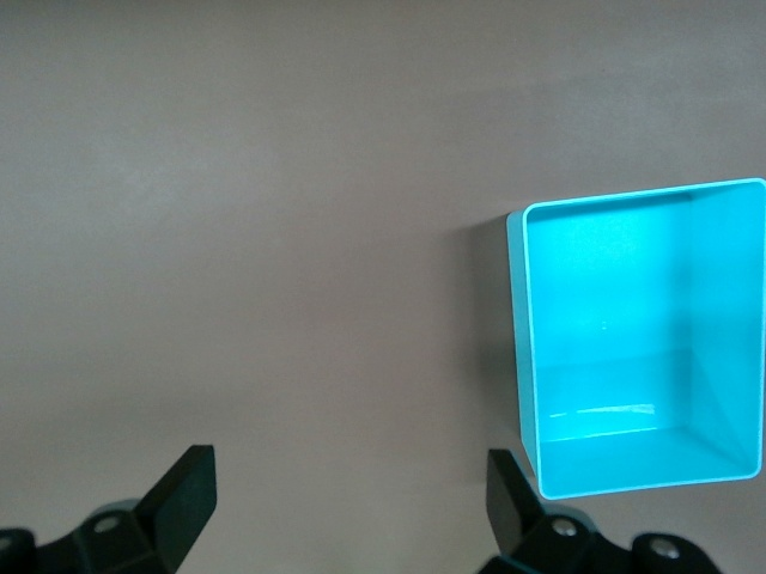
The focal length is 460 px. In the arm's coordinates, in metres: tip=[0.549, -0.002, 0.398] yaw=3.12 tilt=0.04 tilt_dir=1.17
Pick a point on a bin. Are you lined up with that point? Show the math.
Bin: pixel (526, 359)
Spot straight below the gripper: (378, 288)
Offset right in the image ≈ 0.170 m
Offset up in the image ≈ -0.076 m
Image right, in the arm's axes = (cos(yaw), sin(yaw)) = (cos(3.12), sin(3.12)) = (-1.000, 0.022)
Image up, in the arm's axes = (-sin(yaw), cos(yaw)) = (-0.022, -1.000)
Move = offset right · image right + offset up · image up = 0.170 · (-1.000, 0.022) + (-0.076) · (-0.022, -1.000) = (-0.168, 0.080) m
Target = tip + move = (0.549, -0.002) + (-0.168, 0.080) = (0.381, 0.078) m
Distance to move = √((-0.168)² + 0.080²) = 0.186 m
Lined up (within 0.02 m)? 0.186 ≥ 0.02, so no
